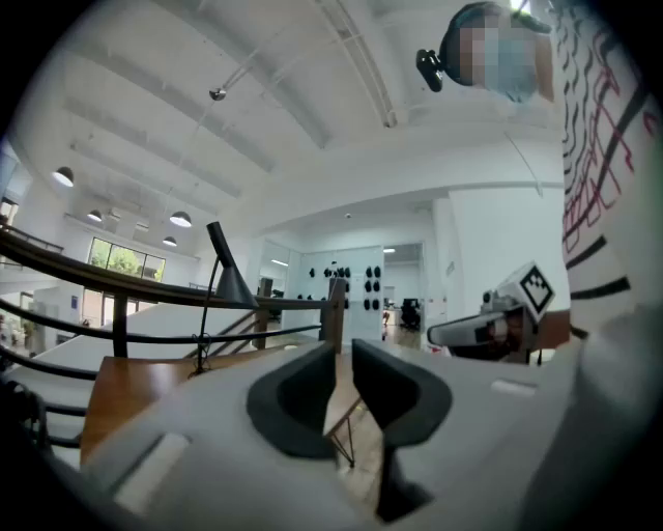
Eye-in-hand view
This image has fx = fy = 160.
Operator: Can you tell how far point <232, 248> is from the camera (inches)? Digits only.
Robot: 147.2
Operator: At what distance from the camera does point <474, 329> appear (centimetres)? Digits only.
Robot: 13.2
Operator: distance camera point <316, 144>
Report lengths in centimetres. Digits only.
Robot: 258.4
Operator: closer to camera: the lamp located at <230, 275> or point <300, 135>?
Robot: lamp located at <230, 275>
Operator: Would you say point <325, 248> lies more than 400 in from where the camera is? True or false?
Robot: False
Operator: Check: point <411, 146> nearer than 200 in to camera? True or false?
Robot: True
